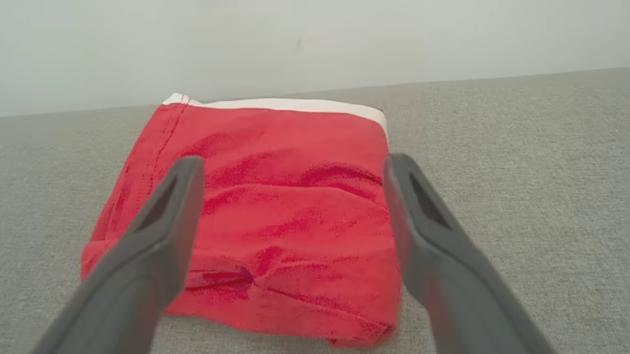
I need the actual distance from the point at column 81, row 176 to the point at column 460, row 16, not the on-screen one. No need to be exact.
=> About 46 cm
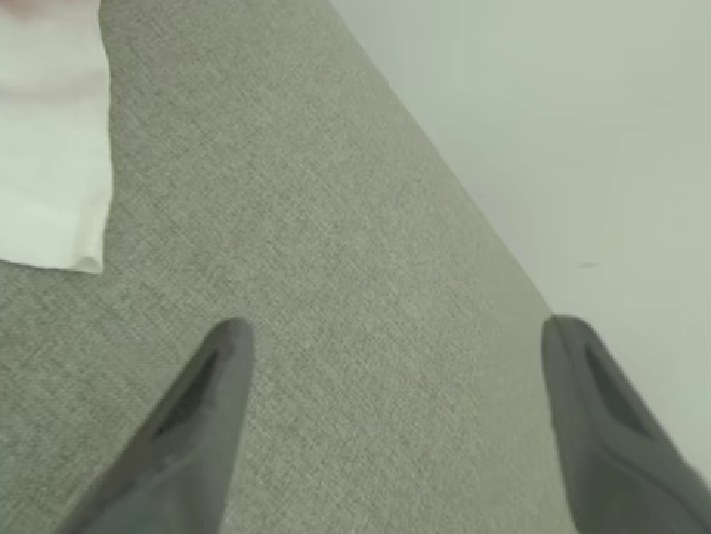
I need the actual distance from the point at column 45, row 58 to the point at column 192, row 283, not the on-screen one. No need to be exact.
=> About 7 cm
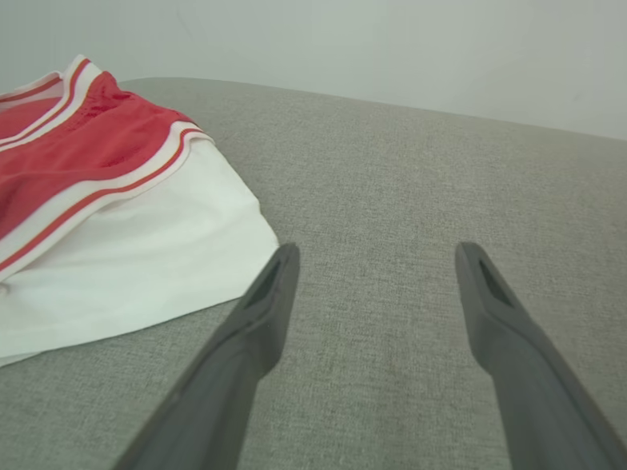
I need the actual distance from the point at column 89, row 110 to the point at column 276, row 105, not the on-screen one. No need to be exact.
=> About 18 cm
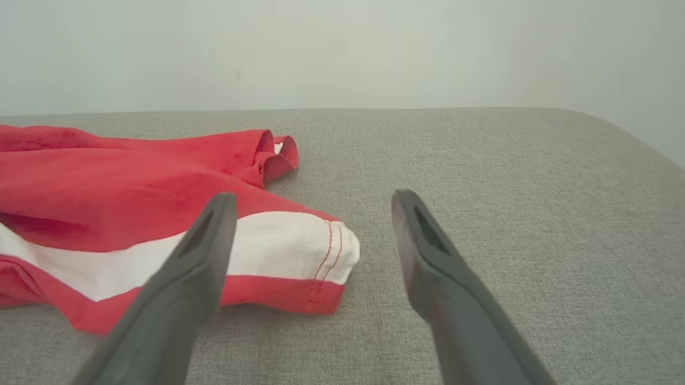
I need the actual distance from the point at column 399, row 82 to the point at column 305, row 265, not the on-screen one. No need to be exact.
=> About 51 cm
